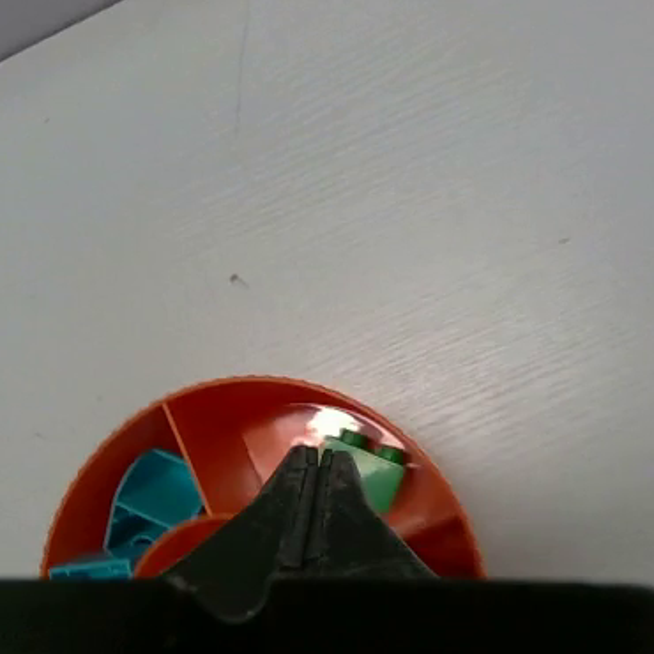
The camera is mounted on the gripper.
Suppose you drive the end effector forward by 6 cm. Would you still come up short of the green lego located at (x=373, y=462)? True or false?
false

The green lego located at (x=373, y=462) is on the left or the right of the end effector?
right

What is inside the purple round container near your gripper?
It's orange-red, and holds toy blocks

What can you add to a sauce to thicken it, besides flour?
Cornstarch mixed with water

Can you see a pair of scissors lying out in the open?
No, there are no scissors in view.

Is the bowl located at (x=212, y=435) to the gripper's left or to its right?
left

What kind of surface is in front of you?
A pale, whitish tabletop

